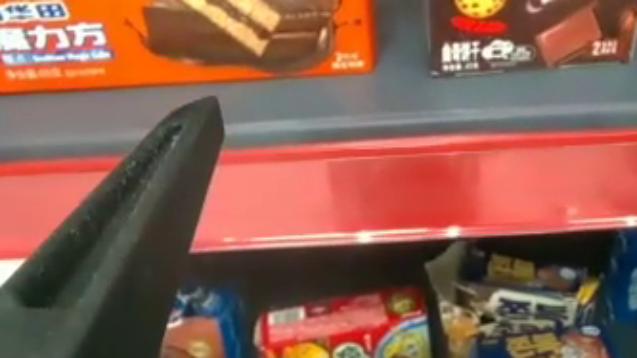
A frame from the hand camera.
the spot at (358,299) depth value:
603 millimetres
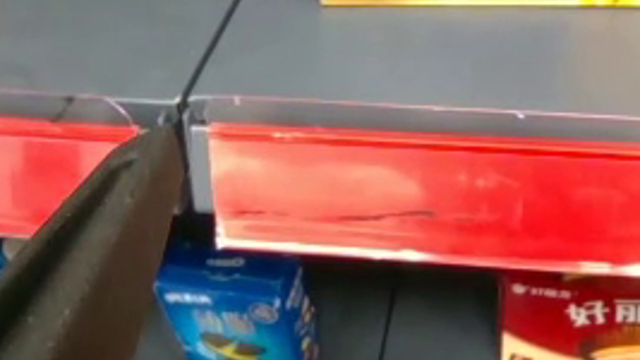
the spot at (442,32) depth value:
289 millimetres
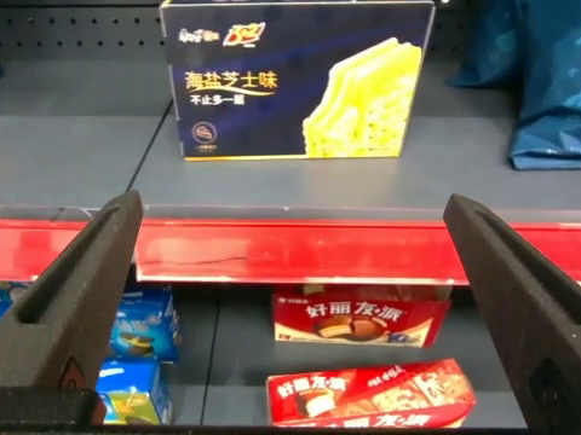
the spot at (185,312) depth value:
669 millimetres
